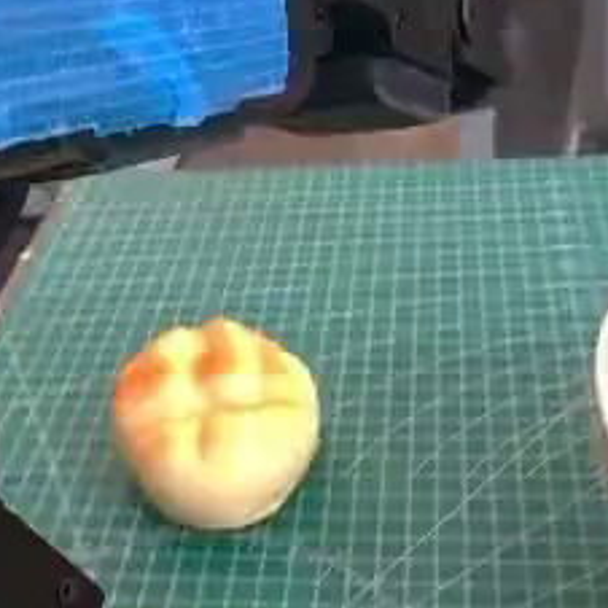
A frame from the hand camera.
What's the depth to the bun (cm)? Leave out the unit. 35
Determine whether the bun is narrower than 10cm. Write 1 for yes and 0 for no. 1
